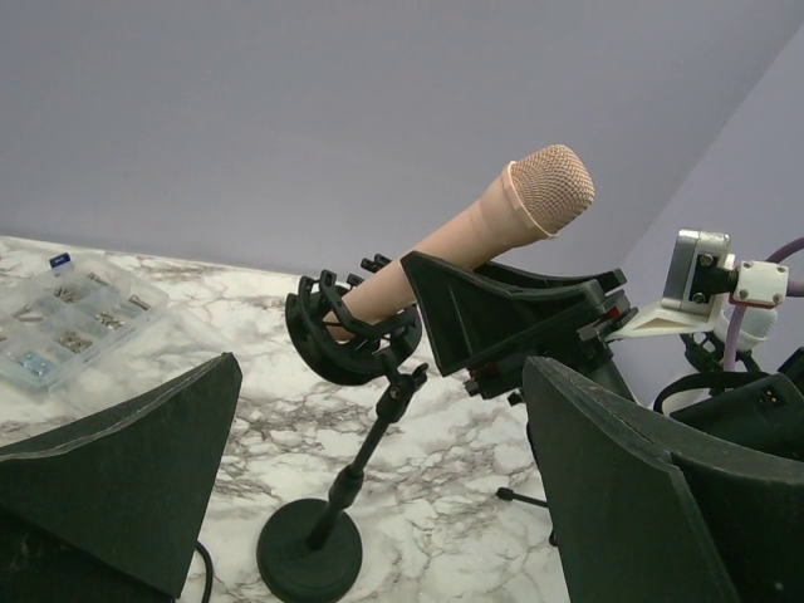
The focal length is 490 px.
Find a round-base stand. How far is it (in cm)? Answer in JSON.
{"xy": [299, 574], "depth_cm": 47.7}
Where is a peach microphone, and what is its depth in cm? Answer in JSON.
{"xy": [543, 191], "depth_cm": 25.9}
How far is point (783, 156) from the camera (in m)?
0.834
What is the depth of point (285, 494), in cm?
54.9
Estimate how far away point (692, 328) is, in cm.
23.6
